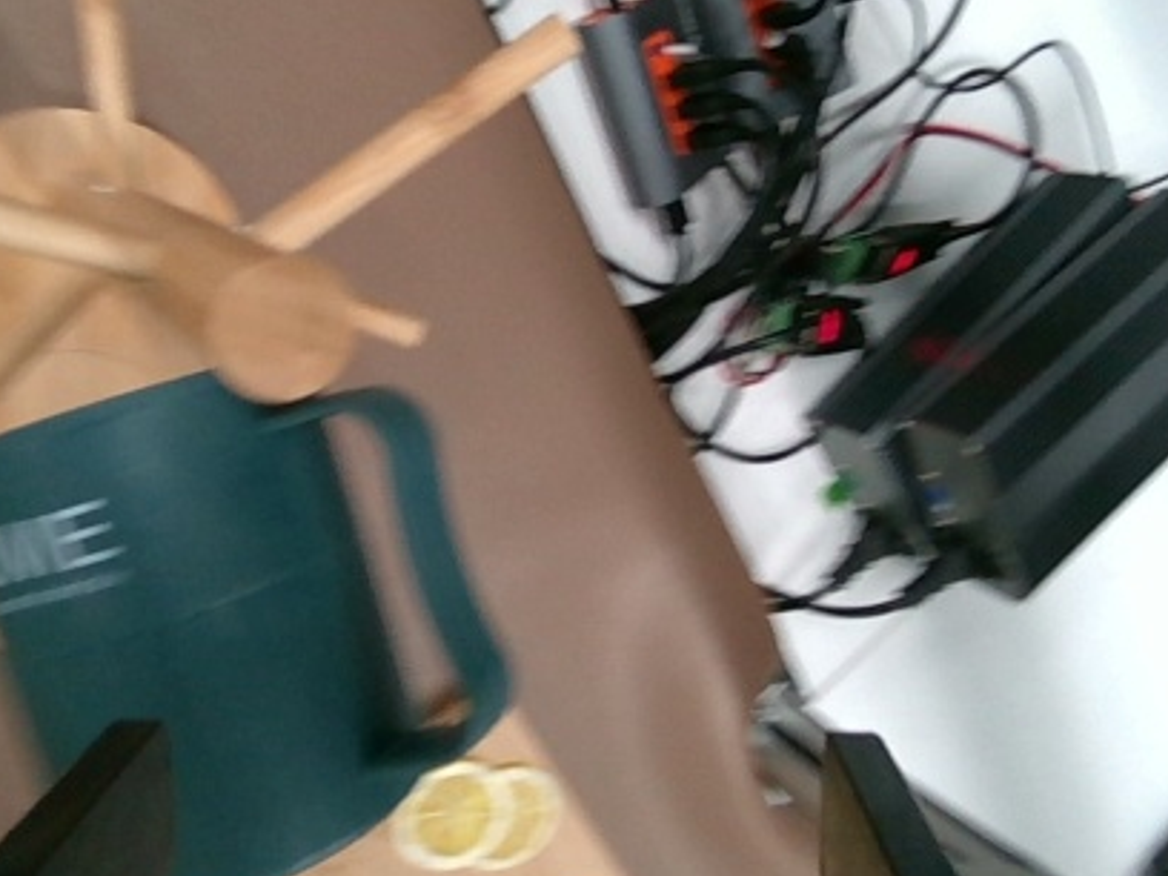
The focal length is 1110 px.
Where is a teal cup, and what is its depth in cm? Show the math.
Pixel: (161, 545)
Endpoints: (160, 386), (323, 857)
Size in the image = sqrt((323 - 160)^2 + (857 - 386)^2) = 498 px
Actual size ≈ 8.9 cm
Depth = focal length * actual size / size in the image = 1110 * 8.9 / 498 = 19.8 cm
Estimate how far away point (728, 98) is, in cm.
51.4
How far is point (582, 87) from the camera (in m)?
0.53
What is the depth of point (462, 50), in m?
0.49
